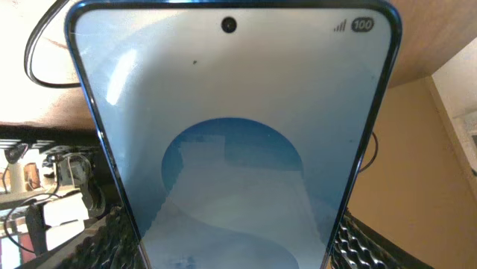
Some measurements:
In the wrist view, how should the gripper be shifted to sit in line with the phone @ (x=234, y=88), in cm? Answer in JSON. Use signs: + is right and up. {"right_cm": 0.0, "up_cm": 5.5}
